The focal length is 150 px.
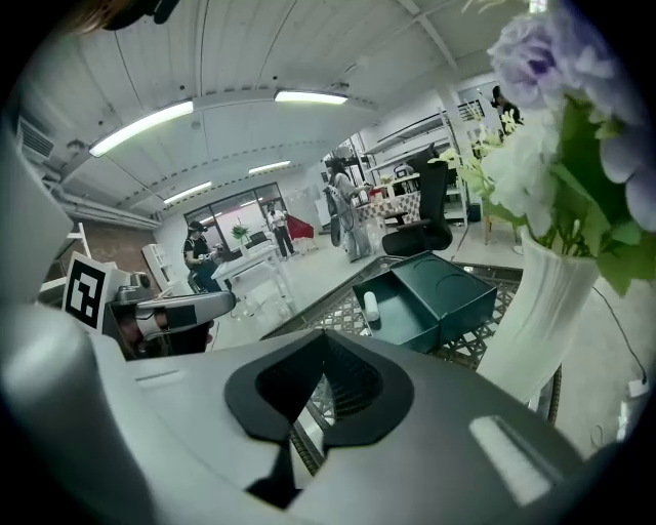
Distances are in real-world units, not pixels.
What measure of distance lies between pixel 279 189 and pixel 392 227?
3925mm

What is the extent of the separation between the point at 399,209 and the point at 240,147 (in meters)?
3.41

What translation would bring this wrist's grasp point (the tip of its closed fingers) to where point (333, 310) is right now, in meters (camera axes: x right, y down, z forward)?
(0.025, 0.118, 0.370)

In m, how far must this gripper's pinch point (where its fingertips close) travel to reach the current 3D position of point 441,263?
0.40

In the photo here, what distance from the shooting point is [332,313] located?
18.25 inches

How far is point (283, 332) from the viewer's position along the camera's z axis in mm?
437

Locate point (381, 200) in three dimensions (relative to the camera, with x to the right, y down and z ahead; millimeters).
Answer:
(760, -795, 2057)

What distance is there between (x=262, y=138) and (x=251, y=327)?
141.76 inches

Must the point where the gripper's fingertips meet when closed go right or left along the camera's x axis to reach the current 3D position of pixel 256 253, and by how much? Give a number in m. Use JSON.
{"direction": "left", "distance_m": 0.625}

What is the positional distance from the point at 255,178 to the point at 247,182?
11.50 inches

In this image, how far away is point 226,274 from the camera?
3.661 ft

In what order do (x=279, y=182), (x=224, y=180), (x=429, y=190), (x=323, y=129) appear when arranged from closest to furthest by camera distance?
(x=429, y=190), (x=323, y=129), (x=224, y=180), (x=279, y=182)

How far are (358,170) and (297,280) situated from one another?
21.776ft

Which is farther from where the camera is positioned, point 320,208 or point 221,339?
point 320,208

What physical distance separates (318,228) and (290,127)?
11.311ft

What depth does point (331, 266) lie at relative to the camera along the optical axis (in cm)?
261.9

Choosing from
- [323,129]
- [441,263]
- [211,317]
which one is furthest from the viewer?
[323,129]

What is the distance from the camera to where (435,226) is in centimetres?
103.1

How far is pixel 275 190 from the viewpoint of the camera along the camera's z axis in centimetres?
499.3

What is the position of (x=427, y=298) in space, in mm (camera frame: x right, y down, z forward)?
(201, 85, 274)

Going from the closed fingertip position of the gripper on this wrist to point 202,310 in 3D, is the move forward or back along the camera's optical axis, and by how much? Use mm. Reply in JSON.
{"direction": "forward", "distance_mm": 24}

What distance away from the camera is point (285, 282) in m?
1.41

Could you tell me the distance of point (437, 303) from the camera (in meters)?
0.25

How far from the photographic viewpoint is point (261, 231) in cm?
475.7

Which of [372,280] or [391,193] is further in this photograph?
[391,193]

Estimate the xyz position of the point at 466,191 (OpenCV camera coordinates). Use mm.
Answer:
(2509, -1182, 2115)
